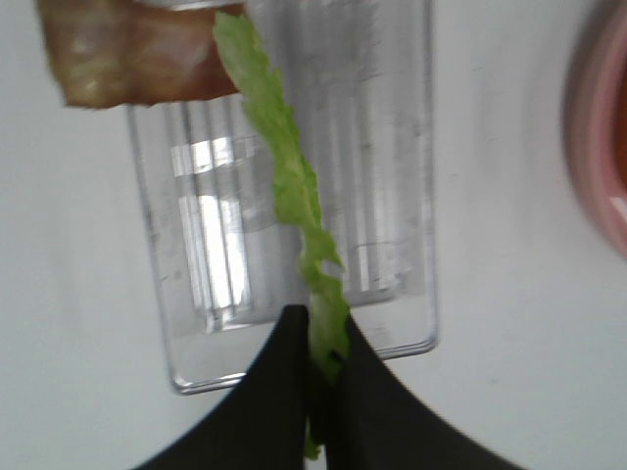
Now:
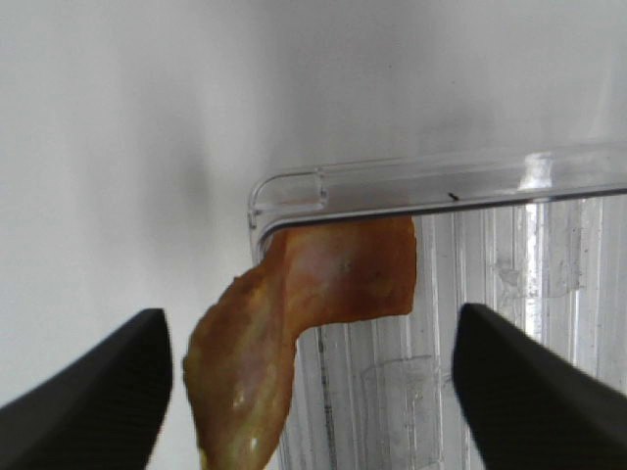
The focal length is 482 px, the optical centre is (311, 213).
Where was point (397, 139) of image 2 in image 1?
out of view
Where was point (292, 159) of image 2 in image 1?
out of view
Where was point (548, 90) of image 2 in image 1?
out of view
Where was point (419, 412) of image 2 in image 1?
[267, 176]
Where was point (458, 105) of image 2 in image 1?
out of view
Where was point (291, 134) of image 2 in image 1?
out of view
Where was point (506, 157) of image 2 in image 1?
out of view
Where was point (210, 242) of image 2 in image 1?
hidden
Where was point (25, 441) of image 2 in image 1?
on the gripper
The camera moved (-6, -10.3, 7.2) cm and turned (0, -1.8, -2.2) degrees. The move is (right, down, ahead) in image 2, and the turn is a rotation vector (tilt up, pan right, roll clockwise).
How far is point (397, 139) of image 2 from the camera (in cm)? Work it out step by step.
Match in image 1: out of view, so can't triangulate
Depth ≈ 17.5 cm
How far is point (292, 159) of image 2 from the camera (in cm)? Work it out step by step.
Match in image 1: out of view, so can't triangulate
Depth ≈ 17.4 cm
